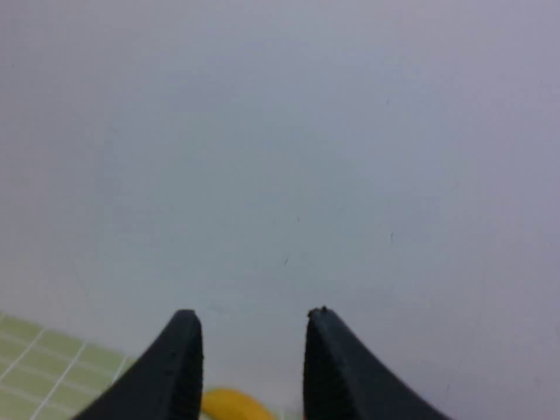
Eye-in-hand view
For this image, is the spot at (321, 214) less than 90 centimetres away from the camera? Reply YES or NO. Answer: YES.
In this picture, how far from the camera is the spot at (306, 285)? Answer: 51.4 centimetres.
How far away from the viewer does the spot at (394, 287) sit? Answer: 51.7 centimetres.
